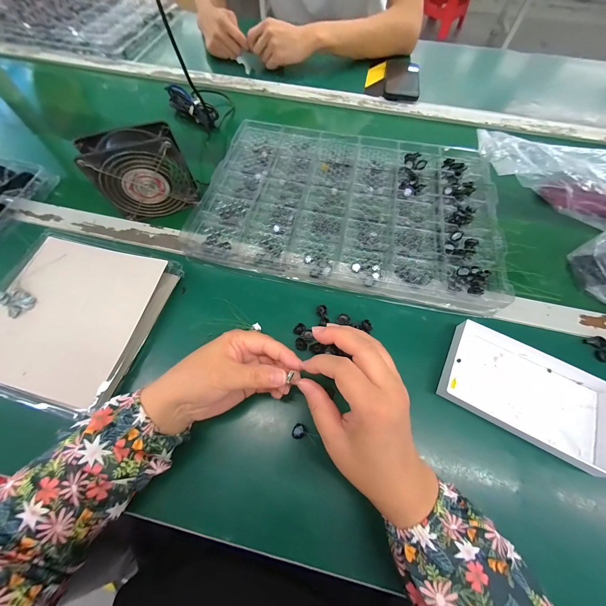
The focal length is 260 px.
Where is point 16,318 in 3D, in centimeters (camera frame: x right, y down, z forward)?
(-35.5, 1.9, 32.4)

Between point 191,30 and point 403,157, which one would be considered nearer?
point 403,157

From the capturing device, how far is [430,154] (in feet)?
1.52

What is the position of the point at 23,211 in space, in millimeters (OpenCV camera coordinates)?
(-451, -148, 423)

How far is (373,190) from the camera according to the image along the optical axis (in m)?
0.46

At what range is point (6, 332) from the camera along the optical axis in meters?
0.32

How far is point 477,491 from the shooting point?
0.902ft

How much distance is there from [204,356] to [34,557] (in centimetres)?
19.5

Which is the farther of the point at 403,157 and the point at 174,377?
the point at 403,157

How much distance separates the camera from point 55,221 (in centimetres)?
41.8

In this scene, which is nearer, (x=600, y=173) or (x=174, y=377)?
(x=174, y=377)

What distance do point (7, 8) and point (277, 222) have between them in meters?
1.08

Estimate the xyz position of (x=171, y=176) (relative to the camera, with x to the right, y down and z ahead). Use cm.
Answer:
(-19.1, -18.5, 38.2)

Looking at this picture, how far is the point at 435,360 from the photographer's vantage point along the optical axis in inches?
13.14

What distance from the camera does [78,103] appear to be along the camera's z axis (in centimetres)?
111.3

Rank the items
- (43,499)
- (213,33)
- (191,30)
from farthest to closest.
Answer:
(191,30), (213,33), (43,499)

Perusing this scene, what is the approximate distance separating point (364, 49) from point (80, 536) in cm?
94.2

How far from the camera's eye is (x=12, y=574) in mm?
185

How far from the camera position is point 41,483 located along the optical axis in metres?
0.21

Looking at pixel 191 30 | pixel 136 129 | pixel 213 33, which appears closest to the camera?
pixel 136 129

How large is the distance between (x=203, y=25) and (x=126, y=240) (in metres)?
0.62

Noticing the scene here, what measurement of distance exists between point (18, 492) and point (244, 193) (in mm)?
415

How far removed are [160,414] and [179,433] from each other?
0.03 m
